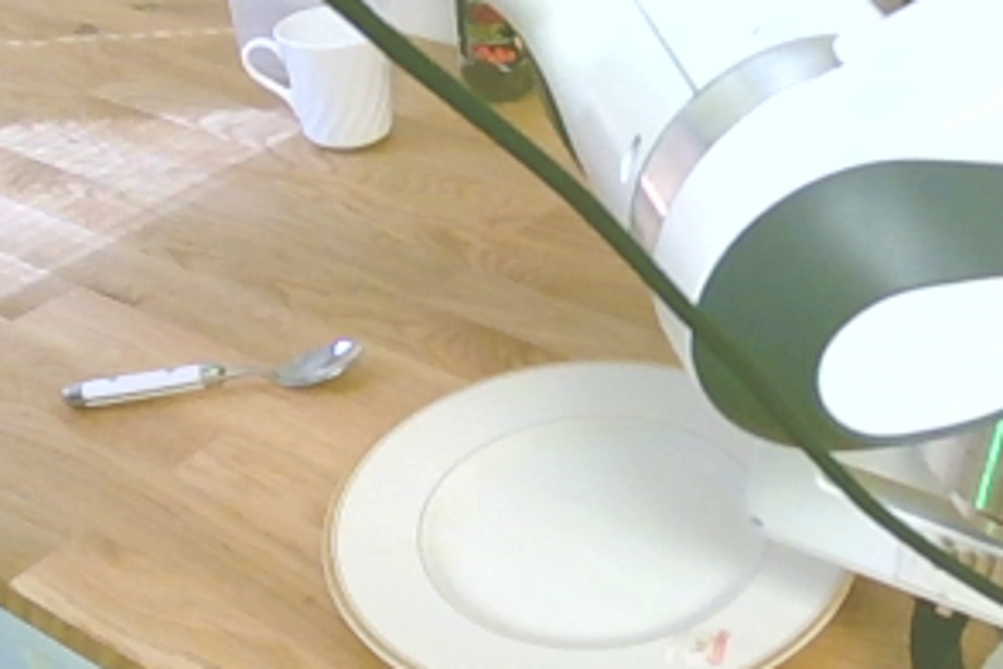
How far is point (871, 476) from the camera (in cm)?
45.8
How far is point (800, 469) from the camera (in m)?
0.47
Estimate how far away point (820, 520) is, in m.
0.48
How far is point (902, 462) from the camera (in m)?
0.44
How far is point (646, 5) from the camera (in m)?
0.35
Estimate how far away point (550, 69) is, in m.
0.37
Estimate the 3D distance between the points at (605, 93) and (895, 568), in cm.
20.9
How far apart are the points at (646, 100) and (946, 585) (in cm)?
21.7
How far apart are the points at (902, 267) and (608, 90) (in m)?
0.10
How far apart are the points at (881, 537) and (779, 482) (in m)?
0.04
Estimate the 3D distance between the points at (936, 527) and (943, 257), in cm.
18.5
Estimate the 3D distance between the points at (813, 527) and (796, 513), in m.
0.008
